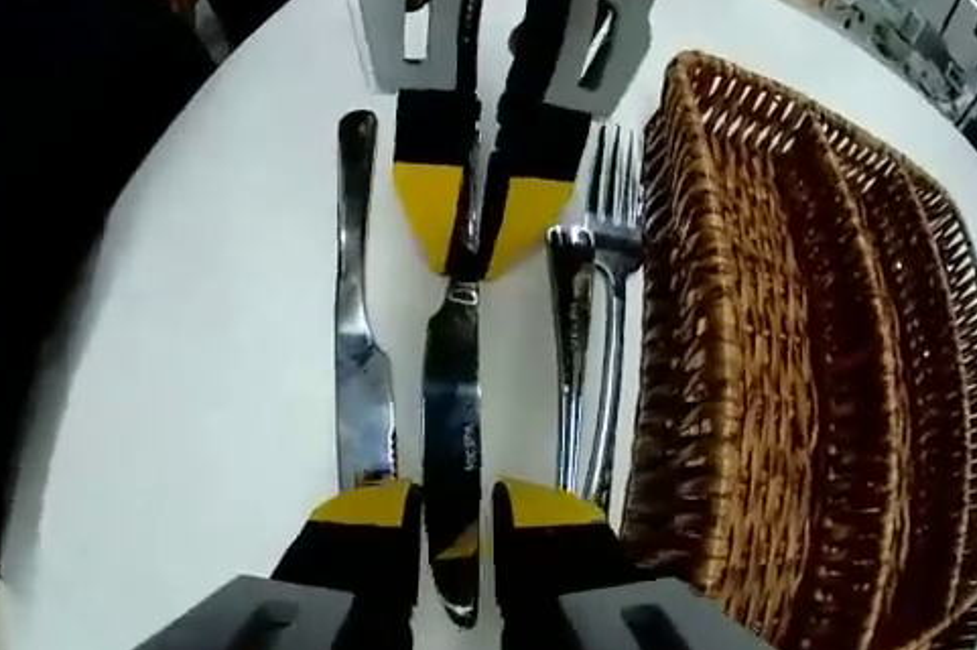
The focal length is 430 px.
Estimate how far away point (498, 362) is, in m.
0.141
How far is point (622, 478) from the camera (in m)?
0.122
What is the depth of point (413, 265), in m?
0.158
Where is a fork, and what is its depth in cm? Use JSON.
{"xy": [616, 204], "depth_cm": 16.9}
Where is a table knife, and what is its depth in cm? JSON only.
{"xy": [453, 397], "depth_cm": 13.4}
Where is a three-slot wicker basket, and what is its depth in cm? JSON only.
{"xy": [778, 431], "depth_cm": 12.0}
